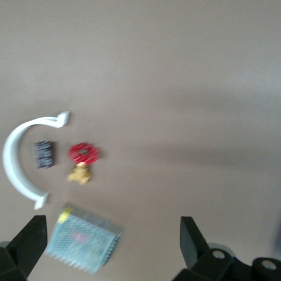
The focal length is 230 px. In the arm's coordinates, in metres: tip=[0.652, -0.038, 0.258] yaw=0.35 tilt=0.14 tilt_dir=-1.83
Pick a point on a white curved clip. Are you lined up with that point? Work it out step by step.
White curved clip: pixel (11, 157)
Spot straight below the gripper: (133, 148)
Gap right in the image ≈ -0.234 m
Gap up in the image ≈ -0.014 m
Image right, in the arm's axes = (cos(yaw), sin(yaw)) = (cos(0.35), sin(0.35)) = (0.939, 0.343)
Image up, in the arm's axes = (-sin(yaw), cos(yaw)) = (-0.343, 0.939)
Move = gap right · image right + gap up · image up = -0.234 · (0.939, 0.343) + (-0.014) · (-0.343, 0.939) = (-0.215, -0.093) m
Goal = tip + move = (0.652, -0.038) + (-0.215, -0.093) = (0.437, -0.131) m
Distance to move = √((-0.215)² + (-0.093)²) = 0.234 m
Lined up (within 0.02 m)? 0.234 ≥ 0.02, so no
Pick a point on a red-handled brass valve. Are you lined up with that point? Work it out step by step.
Red-handled brass valve: pixel (82, 158)
Spot straight below the gripper: (133, 148)
Gap right in the image ≈ -0.084 m
Gap up in the image ≈ -0.009 m
Image right, in the arm's axes = (cos(yaw), sin(yaw)) = (cos(0.35), sin(0.35)) = (0.939, 0.343)
Image up, in the arm's axes = (-sin(yaw), cos(yaw)) = (-0.343, 0.939)
Move = gap right · image right + gap up · image up = -0.084 · (0.939, 0.343) + (-0.009) · (-0.343, 0.939) = (-0.076, -0.037) m
Goal = tip + move = (0.652, -0.038) + (-0.076, -0.037) = (0.576, -0.075) m
Distance to move = √((-0.076)² + (-0.037)²) = 0.085 m
Lined up (within 0.02 m)? 0.085 ≥ 0.02, so no
